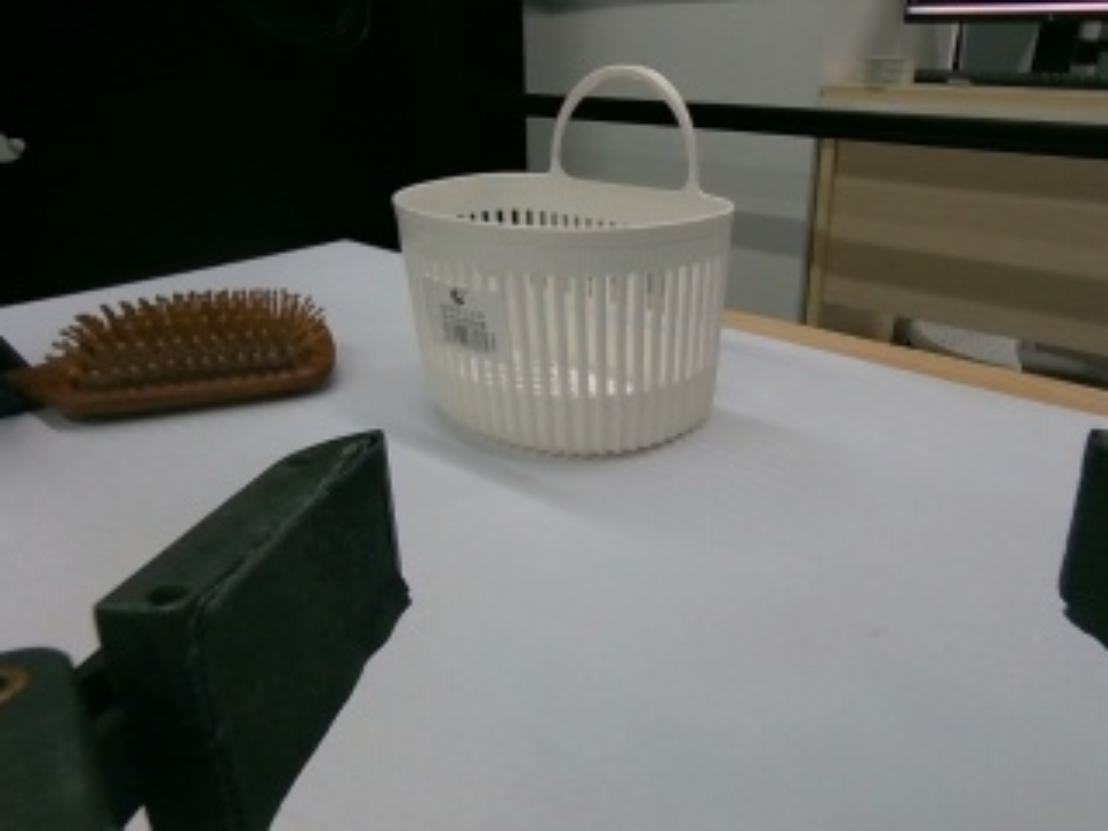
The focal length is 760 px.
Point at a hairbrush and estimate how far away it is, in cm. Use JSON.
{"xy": [181, 351], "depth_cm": 38.1}
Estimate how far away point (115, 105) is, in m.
1.214
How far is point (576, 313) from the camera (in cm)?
29.8
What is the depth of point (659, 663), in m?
0.218
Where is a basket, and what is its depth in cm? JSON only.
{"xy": [566, 296], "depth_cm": 29.4}
